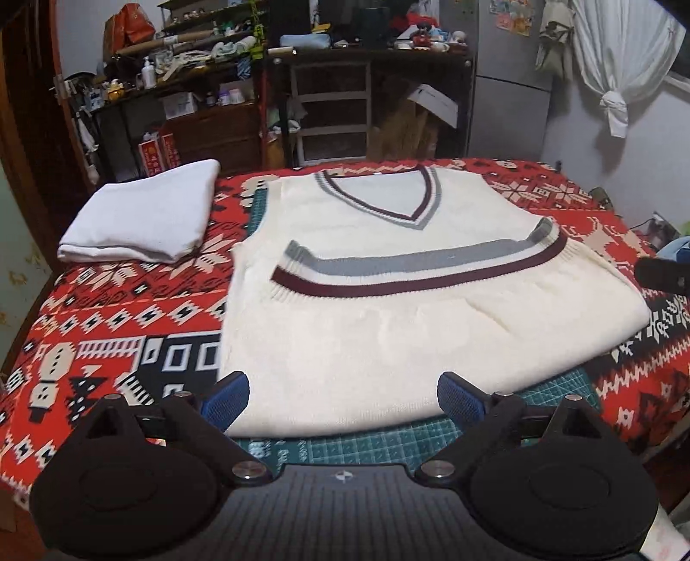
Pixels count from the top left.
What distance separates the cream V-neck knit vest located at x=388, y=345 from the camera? 254 mm.
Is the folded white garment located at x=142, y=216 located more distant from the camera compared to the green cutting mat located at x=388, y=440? Yes.
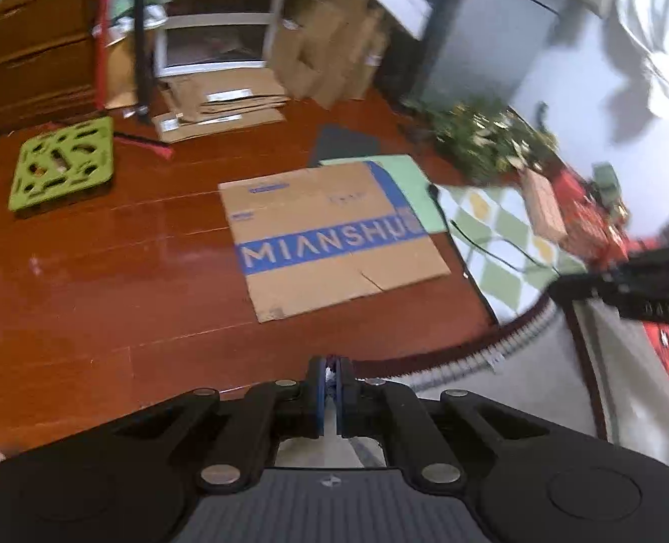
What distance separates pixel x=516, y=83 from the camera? 1345 mm.
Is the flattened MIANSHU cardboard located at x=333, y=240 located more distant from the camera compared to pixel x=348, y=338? Yes.
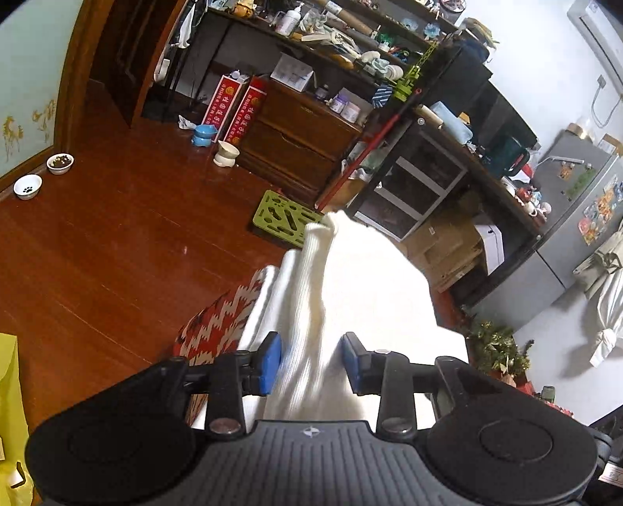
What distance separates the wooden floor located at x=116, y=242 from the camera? 799 mm.
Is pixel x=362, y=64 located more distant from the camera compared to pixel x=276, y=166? No.
